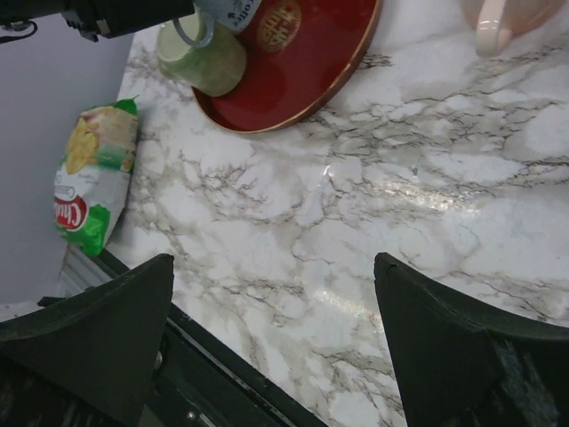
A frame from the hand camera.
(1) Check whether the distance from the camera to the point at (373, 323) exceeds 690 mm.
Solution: no
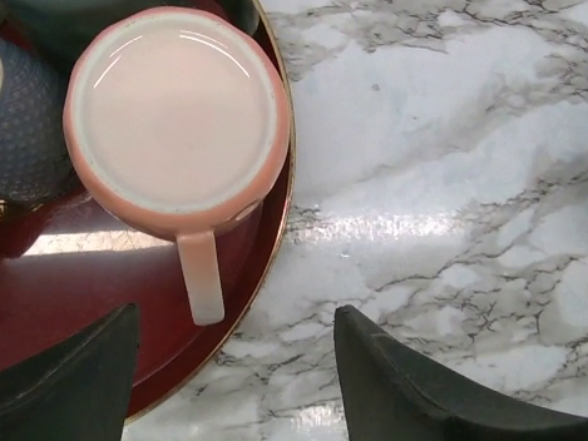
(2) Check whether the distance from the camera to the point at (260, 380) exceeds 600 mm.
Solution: no
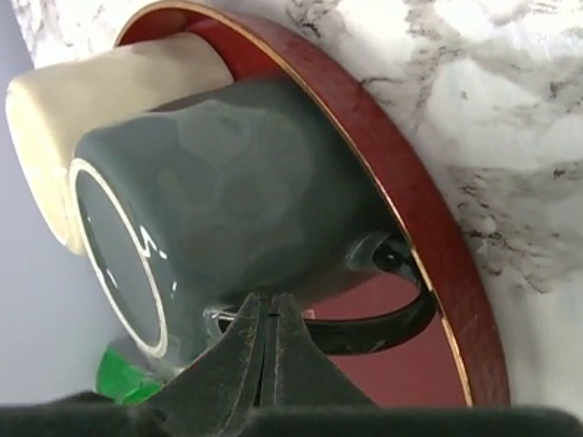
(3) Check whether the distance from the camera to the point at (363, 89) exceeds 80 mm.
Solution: yes
